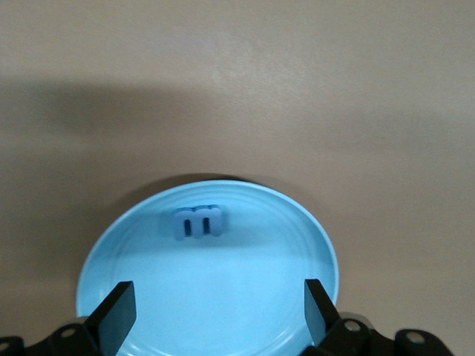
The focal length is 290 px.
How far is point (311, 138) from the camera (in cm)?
21.9
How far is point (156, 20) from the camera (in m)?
0.180
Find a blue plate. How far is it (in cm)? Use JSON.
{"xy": [223, 294], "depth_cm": 23.8}
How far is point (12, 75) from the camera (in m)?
0.175
